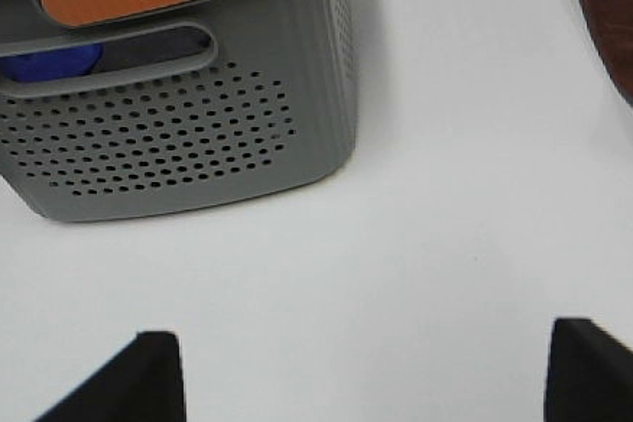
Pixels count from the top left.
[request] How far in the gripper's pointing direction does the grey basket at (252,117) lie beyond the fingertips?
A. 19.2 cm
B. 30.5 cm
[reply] B
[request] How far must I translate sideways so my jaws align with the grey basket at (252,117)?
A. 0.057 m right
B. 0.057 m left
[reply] B
